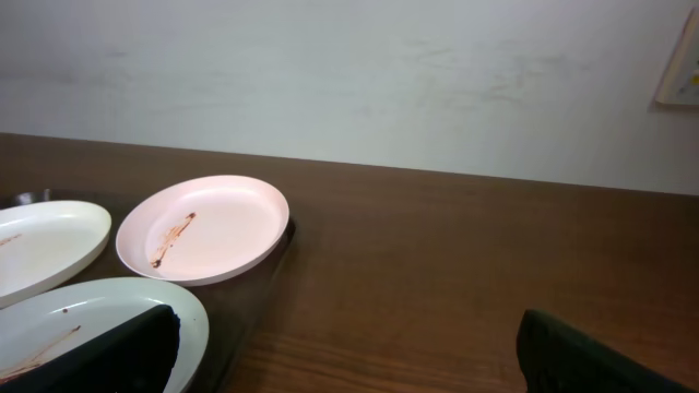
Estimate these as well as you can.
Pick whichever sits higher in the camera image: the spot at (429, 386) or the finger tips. the finger tips
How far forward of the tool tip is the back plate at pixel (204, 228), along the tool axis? 301mm
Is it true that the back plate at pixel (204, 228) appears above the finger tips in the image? yes
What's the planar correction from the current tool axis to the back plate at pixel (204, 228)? 174mm left, 144mm down
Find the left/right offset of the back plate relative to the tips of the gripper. 174mm left
